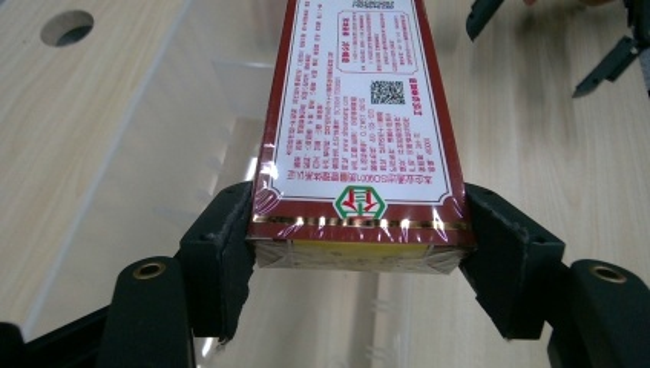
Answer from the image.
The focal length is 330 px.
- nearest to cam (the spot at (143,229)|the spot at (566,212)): spot at (143,229)
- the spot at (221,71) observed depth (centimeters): 21.7
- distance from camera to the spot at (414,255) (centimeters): 8.8
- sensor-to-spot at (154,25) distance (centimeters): 31.5
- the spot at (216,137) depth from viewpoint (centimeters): 24.1
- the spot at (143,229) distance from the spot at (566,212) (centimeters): 26.8
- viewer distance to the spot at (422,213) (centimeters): 8.6
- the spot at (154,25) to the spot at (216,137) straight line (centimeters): 16.3
